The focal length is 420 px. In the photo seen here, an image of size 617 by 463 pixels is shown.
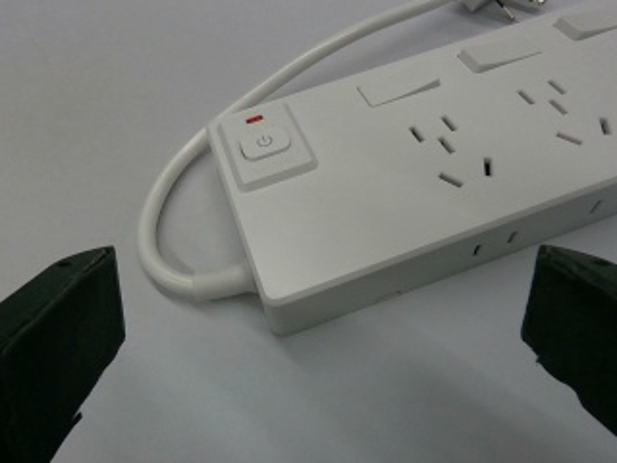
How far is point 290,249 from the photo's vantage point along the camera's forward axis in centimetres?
12.9

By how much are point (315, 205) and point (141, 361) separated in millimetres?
78

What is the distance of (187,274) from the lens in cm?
14.4

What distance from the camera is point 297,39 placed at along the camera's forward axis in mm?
232

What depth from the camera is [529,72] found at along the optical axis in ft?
0.54

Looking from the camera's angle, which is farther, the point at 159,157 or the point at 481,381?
the point at 159,157

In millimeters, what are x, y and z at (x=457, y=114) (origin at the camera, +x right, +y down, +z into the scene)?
(54, -42, 156)

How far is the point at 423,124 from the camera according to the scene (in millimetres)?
154

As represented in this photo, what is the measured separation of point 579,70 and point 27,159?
24.3cm

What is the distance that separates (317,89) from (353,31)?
43mm

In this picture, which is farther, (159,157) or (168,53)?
(168,53)

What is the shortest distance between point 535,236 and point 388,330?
60 millimetres

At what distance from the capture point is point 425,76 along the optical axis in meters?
0.17

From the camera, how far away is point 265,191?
142mm

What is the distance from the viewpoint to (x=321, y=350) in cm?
13.5

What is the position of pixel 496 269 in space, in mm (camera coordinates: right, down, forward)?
(64, 13, 147)

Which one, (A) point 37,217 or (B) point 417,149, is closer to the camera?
(B) point 417,149

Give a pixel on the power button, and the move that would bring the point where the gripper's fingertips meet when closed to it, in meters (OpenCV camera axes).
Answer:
(263, 147), offset (-0.018, -0.039, 0.038)
